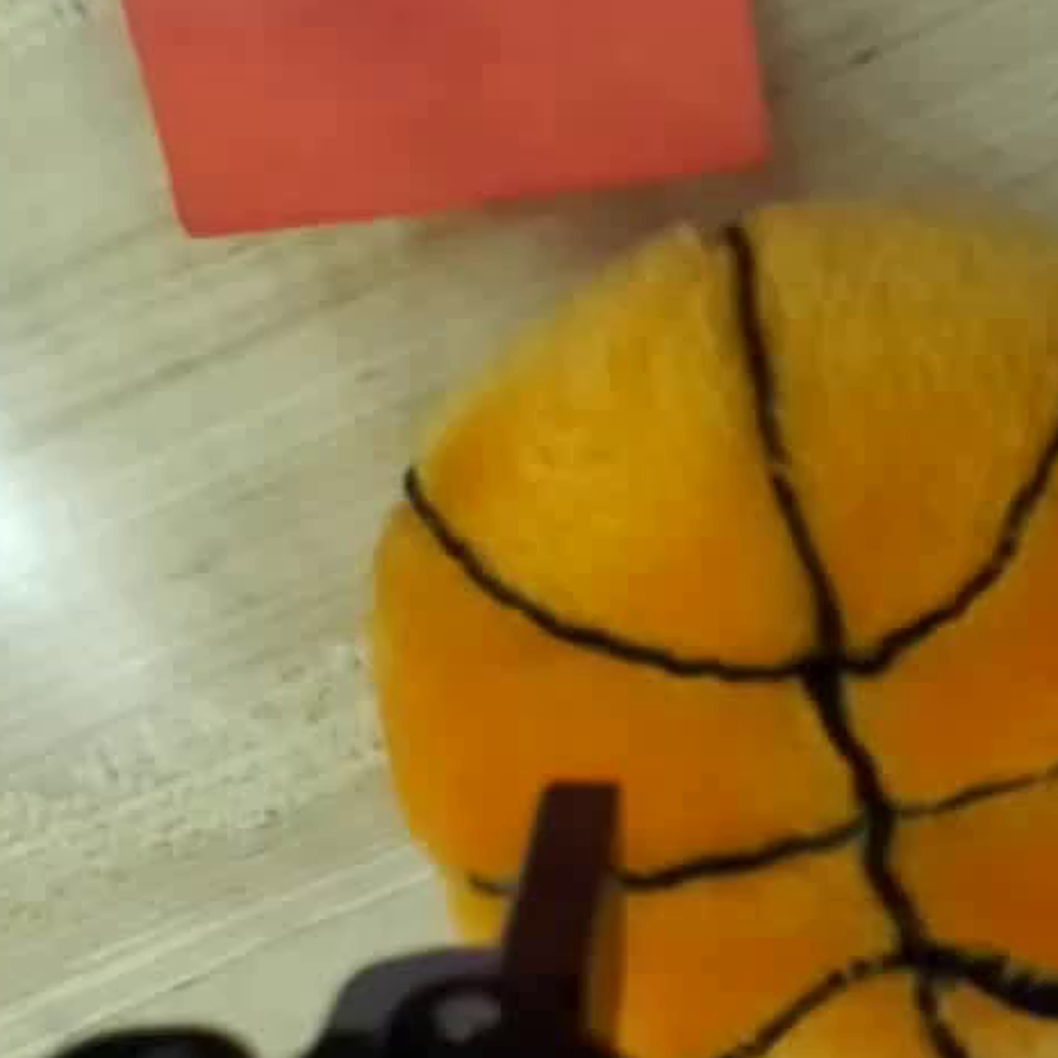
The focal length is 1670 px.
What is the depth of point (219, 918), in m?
0.317
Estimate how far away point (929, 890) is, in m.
0.197
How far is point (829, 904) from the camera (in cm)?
19.8
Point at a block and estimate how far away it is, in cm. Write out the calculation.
Position in the image: (444, 58)
Endpoints: (149, 98), (751, 18)
Apparent span = √((751 - 149)² + (98 - 18)²) = 607 px
Real span ≈ 8.0 cm
Depth = focal length × real span / apparent span = 1670 × 8.0 / 607 = 22.0 cm
